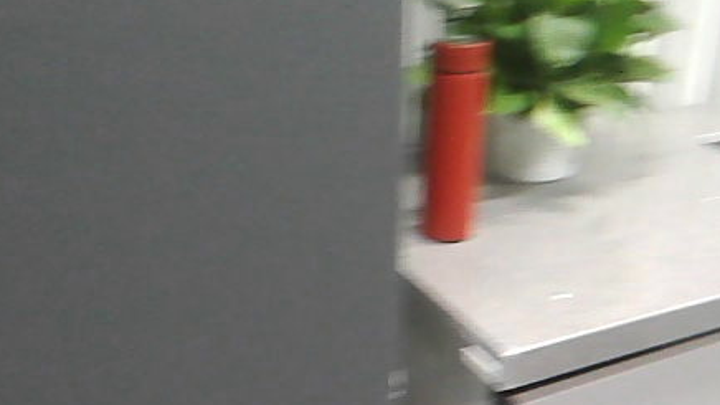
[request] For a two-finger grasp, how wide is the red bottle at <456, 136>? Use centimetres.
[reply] Around 7.1 cm.
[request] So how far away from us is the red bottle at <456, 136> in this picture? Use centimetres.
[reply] Around 91.2 cm.
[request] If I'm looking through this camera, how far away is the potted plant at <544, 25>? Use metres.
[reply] Around 0.969 m.
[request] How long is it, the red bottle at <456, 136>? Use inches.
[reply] Around 9.4 in.
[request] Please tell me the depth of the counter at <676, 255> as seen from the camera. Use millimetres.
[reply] Around 966 mm.
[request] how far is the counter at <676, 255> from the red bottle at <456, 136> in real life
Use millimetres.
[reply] Around 300 mm.
